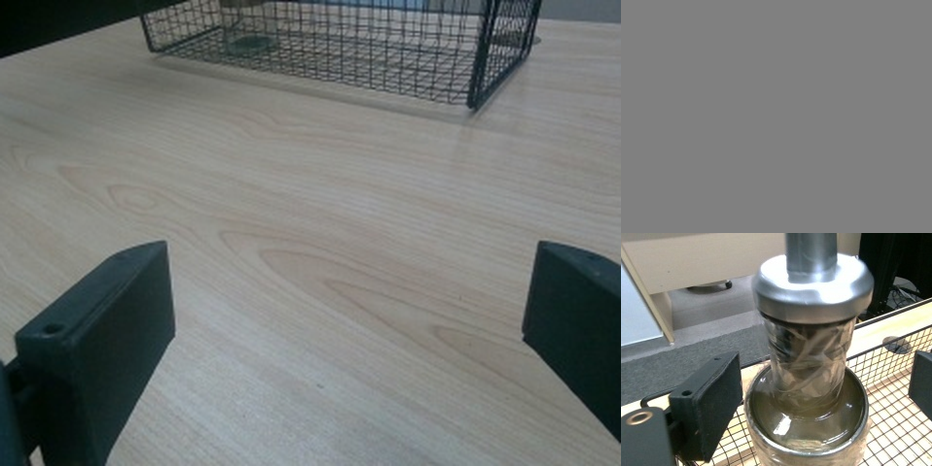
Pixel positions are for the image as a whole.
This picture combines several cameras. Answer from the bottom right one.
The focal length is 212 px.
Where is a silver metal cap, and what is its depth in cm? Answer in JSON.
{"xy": [813, 291], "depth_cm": 5.2}
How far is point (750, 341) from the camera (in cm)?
134.8
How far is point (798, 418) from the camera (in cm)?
8.3
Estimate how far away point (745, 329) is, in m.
1.440
